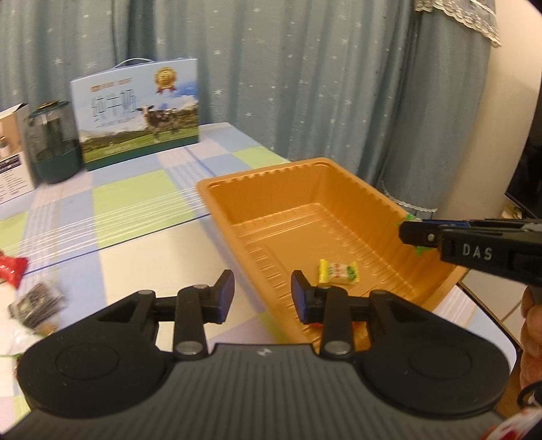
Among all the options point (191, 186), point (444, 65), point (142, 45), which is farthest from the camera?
point (444, 65)

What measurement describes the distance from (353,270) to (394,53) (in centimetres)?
121.0

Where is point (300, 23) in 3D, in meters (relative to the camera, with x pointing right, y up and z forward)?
(0.135, 0.709, 0.733)

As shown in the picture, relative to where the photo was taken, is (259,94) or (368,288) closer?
(368,288)

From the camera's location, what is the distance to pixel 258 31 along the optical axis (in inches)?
25.82

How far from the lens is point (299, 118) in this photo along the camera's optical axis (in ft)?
3.359

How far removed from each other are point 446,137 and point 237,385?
1.270 m

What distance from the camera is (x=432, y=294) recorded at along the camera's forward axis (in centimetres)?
18.2

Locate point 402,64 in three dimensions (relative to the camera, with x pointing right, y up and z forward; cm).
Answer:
(69.4, 75.4, 96.6)

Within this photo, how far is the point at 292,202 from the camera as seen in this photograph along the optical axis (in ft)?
1.240

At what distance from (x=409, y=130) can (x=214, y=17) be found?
97.3 cm

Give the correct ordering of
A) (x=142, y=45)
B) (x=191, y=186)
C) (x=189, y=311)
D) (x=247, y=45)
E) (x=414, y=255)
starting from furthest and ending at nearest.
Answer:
(x=247, y=45)
(x=142, y=45)
(x=191, y=186)
(x=414, y=255)
(x=189, y=311)

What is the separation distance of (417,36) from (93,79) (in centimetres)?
126.7

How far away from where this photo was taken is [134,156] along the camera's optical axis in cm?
49.3

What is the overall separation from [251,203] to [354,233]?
0.151m

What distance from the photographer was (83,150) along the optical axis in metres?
0.416

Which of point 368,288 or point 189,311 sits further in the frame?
point 368,288

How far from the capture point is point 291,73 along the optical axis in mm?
857

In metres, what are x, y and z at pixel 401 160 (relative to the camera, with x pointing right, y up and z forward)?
(0.685, 0.271, 1.112)

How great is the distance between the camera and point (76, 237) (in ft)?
0.960

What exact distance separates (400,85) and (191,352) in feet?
4.627

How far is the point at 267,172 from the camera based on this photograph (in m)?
0.341

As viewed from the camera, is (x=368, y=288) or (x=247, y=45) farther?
(x=247, y=45)
